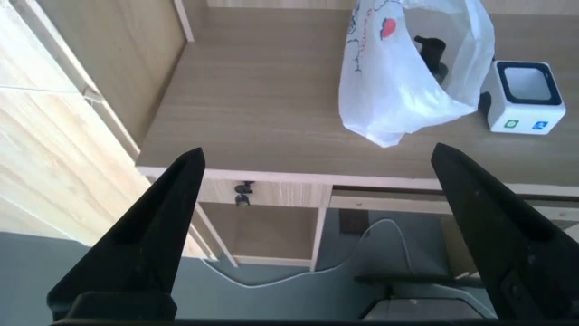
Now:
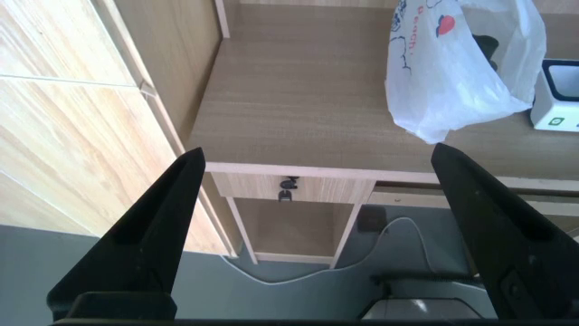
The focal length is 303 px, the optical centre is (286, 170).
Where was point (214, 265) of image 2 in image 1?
[196, 268]
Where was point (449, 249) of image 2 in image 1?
[430, 251]
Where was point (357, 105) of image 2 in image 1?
[315, 108]
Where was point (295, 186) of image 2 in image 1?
[250, 190]
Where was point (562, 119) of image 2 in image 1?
[516, 122]
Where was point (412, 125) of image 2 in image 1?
[361, 129]
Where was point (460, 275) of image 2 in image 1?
[441, 278]
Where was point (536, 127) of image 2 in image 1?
[492, 129]
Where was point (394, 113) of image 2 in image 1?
[344, 117]
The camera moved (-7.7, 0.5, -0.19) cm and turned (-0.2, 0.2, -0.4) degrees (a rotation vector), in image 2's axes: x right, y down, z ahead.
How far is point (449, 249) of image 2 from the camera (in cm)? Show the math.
Match in image 1: (430, 251)
Lens distortion: small
With the camera's turn undone = (430, 251) rotated by (0.2, -0.2, 0.4) degrees = (428, 251)
Disparity in x = 428 − 449 = -21 px
Pixels from centre = 428 − 286 = 142 px
Depth = (focal length × move right − pixels from centre × move ahead) / disparity = (303 × (-7.7) − 142 × (-0.19)) / (-21) = (-2333.1 − (-26.98)) / (-21) = -2306.12 / (-21) = 109.8 cm
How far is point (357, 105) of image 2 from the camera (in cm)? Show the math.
Match in image 1: (315, 108)
Lens distortion: small
With the camera's turn undone = (315, 108) rotated by (0.2, -0.2, 0.4) degrees = (314, 107)
Disparity in x = 314 − 357 = -43 px
Pixels from centre = 314 − 286 = 28 px
Depth = (focal length × move right − pixels from centre × move ahead) / disparity = (303 × (-7.7) − 28 × (-0.19)) / (-43) = (-2333.1 − (-5.32)) / (-43) = -2327.78 / (-43) = 54.1 cm
